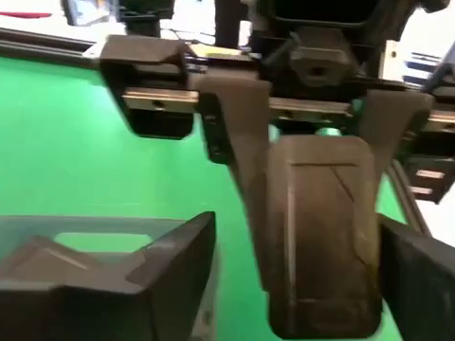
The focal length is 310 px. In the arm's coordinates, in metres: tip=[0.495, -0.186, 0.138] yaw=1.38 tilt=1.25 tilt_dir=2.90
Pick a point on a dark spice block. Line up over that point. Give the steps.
Dark spice block: at (322, 236)
Spot straight below the gripper: (291, 227)
Error right in the picture ≈ 0.004 m
Error up in the picture ≈ -0.017 m
Picture right, in the arm's axes = (cos(yaw), sin(yaw)) = (cos(1.38), sin(1.38)) = (0.190, 0.982)
Picture up, in the arm's axes = (-sin(yaw), cos(yaw)) = (-0.982, 0.190)
Move = error right × picture right + error up × picture up = 0.004 × (0.190, 0.982) + (-0.017) × (-0.982, 0.190) = (0.017, 0.001) m
Goal = tip + move = (0.495, -0.186) + (0.017, 0.001) = (0.512, -0.185) m
Distance to move = √(0.017² + 0.001²) = 0.017 m
Lined up to begin with (within 0.02 m)? 0.017 < 0.02, so yes
